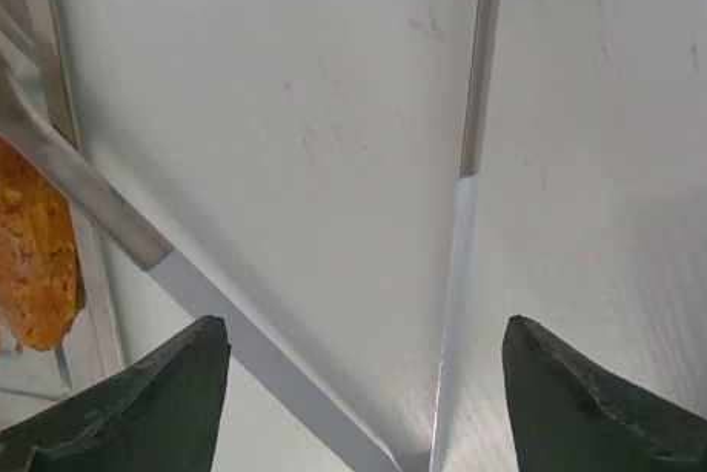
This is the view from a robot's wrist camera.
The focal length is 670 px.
Q1. Cropping away the half of the image without the orange-brown pastry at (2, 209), which half would be kept, right or left?
A1. left

Q2. To slide the orange-brown pastry to the horizontal centre of the photo, which way should it move, left or right?
A2. right

